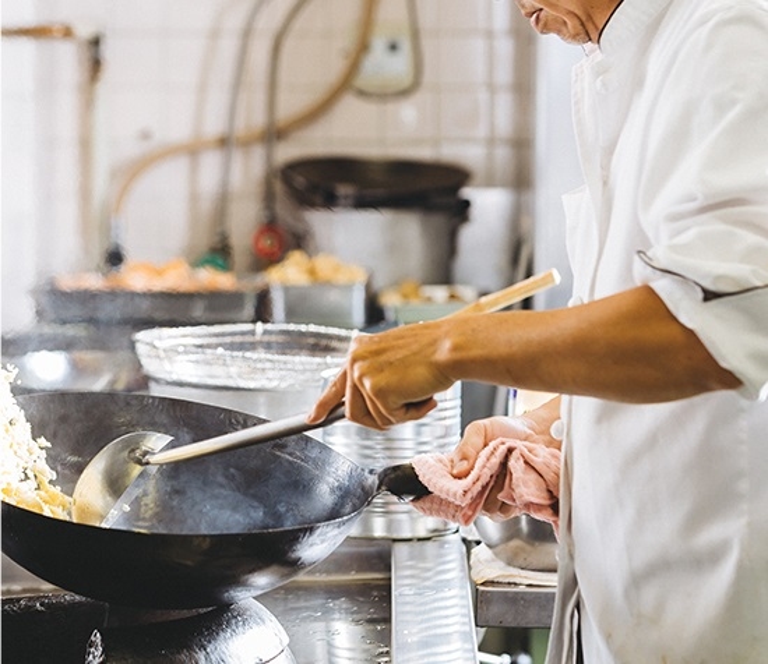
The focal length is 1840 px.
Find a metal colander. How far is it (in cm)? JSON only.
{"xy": [242, 356], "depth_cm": 206.7}
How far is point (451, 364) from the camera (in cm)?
149.0
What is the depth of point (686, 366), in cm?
144.3
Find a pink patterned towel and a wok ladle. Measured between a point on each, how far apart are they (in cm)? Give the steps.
Pink patterned towel: at (482, 476), depth ≈ 171.7 cm
Wok ladle: at (148, 445), depth ≈ 174.4 cm
Difference in the image plane ≈ 31.6 cm
Depth difference = 174.4 − 171.7 = 2.7 cm
Straight-line distance = √(difference in the image plane² + depth difference²) = √(31.6² + 2.7²) = 31.7 cm
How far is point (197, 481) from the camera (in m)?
1.792
